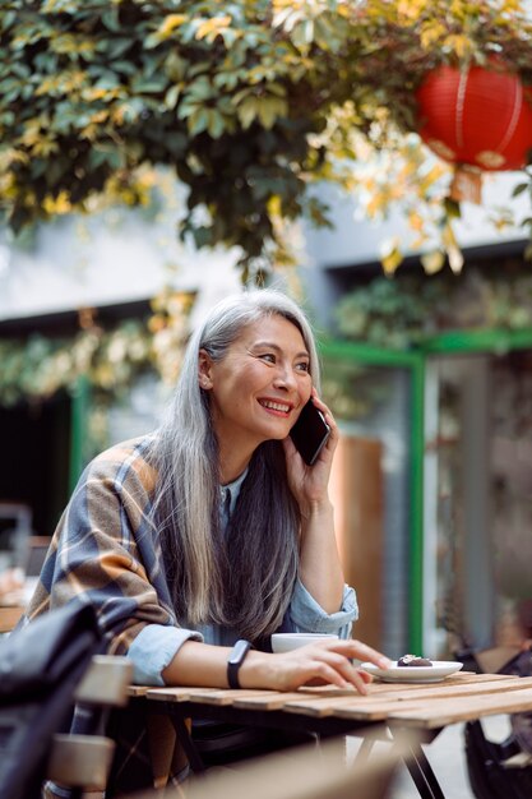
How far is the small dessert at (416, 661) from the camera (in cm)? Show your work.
Edges: (397, 661), (431, 662)
Real size ~ 6.2 cm
Apparent size = sqrt((431 - 397)**2 + (662 - 661)**2) = 34 px
Focal length ~ 1330 px
Depth = focal length * real size / apparent size = 1330 * 6.2 / 34 = 242.5 cm
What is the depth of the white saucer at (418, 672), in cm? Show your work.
Edges: (362, 669), (462, 666)
Real size ~ 18.0 cm
Apparent size = sqrt((462 - 362)**2 + (669 - 666)**2) = 100 px
Depth = focal length * real size / apparent size = 1330 * 18.0 / 100 = 239.4 cm
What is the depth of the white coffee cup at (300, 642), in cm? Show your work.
Edges: (270, 640), (338, 638)
Real size ~ 12.1 cm
Apparent size = sqrt((338 - 270)**2 + (640 - 638)**2) = 68 px
Depth = focal length * real size / apparent size = 1330 * 12.1 / 68 = 236.7 cm
